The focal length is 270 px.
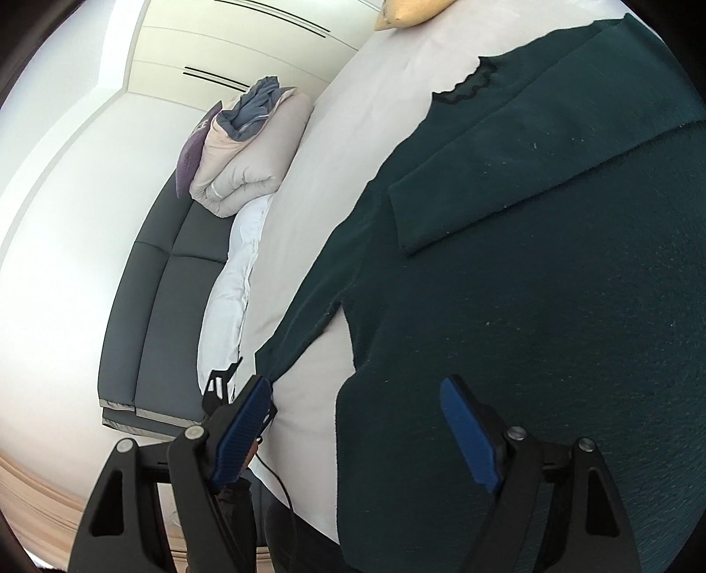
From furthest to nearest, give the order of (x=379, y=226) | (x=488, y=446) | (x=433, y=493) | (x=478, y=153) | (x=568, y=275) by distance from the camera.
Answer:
(x=379, y=226), (x=478, y=153), (x=433, y=493), (x=568, y=275), (x=488, y=446)

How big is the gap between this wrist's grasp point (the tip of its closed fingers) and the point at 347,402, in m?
0.156

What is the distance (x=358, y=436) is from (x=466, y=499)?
0.431 ft

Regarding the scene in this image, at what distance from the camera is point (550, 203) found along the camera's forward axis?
144 millimetres

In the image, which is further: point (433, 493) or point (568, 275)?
point (433, 493)

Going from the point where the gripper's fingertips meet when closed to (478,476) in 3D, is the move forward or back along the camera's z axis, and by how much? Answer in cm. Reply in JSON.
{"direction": "back", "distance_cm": 6.3}

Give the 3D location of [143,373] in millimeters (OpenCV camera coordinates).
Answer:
(-1071, 356, 1045)

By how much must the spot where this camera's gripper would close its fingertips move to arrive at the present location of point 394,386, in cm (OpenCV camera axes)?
(3.4, 3.6, 10.2)

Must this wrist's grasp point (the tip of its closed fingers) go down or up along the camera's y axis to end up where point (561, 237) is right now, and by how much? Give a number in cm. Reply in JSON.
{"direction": "up", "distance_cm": 7.9}

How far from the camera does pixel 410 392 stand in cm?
21.4

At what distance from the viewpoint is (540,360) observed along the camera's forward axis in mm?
131

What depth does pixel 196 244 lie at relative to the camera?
4.571ft

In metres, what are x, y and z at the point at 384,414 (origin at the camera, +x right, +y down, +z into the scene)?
(0.027, 0.099, 0.231)

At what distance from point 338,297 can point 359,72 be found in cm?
87.7

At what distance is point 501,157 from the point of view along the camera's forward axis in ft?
0.585

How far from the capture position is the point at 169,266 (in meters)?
1.275

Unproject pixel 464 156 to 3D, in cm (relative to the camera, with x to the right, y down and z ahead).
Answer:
(10.7, -14.3, 21.9)

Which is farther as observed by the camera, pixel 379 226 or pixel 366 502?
pixel 379 226

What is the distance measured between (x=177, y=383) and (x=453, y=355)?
1392 mm

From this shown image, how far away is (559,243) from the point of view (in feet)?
0.442

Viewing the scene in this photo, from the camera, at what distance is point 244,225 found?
120.4cm

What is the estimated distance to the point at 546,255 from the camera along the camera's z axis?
0.142 metres

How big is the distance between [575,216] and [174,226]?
178.3 cm

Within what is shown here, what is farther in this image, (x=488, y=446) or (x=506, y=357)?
(x=506, y=357)

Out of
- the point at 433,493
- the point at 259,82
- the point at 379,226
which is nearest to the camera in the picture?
the point at 433,493

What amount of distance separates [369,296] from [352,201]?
197mm

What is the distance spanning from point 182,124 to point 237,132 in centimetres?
159.0
